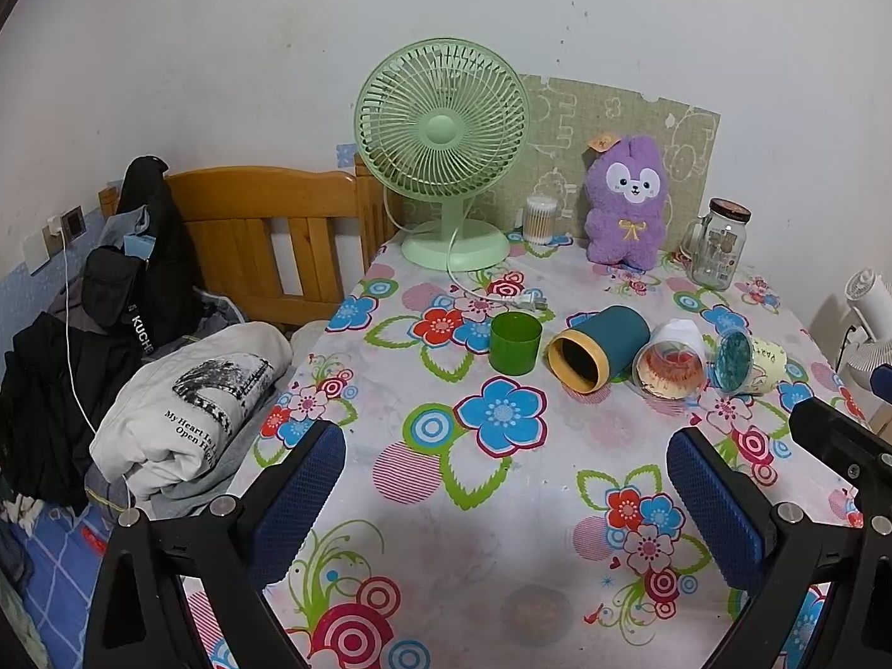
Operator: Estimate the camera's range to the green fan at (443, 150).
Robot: The camera depth at the green fan at (443, 150) is 17.0 inches.
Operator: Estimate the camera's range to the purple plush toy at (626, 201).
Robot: The camera depth at the purple plush toy at (626, 201) is 22.6 inches.
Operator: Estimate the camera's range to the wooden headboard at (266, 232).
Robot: The camera depth at the wooden headboard at (266, 232) is 28.1 inches.
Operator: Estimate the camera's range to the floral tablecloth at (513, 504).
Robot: The camera depth at the floral tablecloth at (513, 504) is 10.8 inches.
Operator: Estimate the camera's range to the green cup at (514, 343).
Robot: The camera depth at the green cup at (514, 343) is 14.7 inches.
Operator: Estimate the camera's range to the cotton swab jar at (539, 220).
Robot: The camera depth at the cotton swab jar at (539, 220) is 25.6 inches.
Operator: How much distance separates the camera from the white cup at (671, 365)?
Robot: Measured from the camera, the white cup at (671, 365) is 15.1 inches away.
